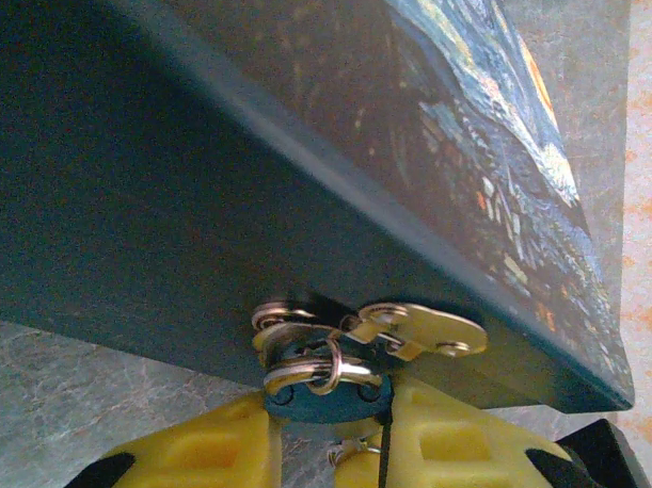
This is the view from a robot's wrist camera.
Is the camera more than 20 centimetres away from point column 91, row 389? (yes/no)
no
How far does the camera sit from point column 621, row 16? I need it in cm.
50 centimetres, roughly.
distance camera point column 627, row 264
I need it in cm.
Depth: 56 centimetres.
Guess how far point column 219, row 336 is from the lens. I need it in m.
Approximately 0.09 metres.
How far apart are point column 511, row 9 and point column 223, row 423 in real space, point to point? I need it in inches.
13 inches or so.
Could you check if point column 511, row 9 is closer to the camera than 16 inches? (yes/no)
yes
